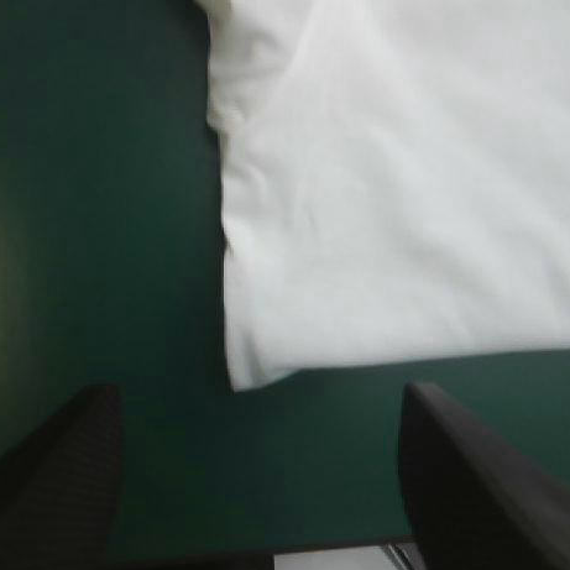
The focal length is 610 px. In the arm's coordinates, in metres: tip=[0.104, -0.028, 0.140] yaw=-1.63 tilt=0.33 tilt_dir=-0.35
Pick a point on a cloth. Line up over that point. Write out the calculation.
Cloth: pixel (442, 163)
Where the gripper would land: (244, 361)
Error right in the image ≈ 0.065 m
Error up in the image ≈ 0.059 m
Image right, in the arm's axes = (cos(yaw), sin(yaw)) = (cos(-1.63), sin(-1.63)) = (-0.059, -0.998)
Image up, in the arm's axes = (-sin(yaw), cos(yaw)) = (0.998, -0.059)
Move = error right * image right + error up * image up = 0.065 * (-0.059, -0.998) + 0.059 * (0.998, -0.059) = (0.055, -0.068) m
Target = tip + move = (0.104, -0.028) + (0.055, -0.068) = (0.159, -0.096) m
Length of the move = sqrt(0.055^2 + (-0.068)^2) = 0.087 m
Lined up to begin with (within 0.02 m)? 0.087 >= 0.02, so no
